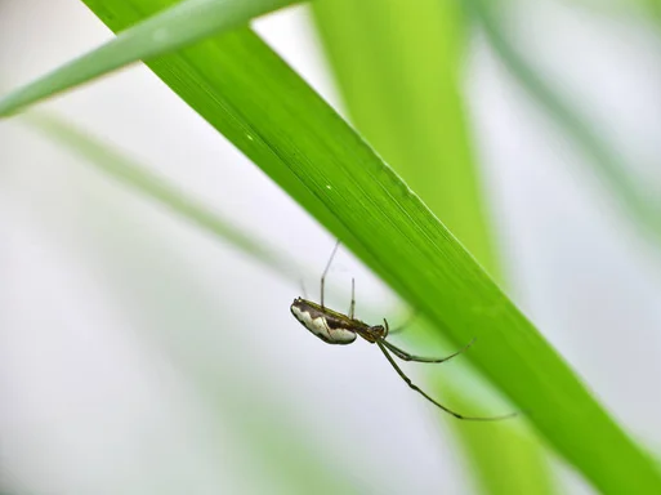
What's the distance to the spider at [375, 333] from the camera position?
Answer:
93 millimeters.
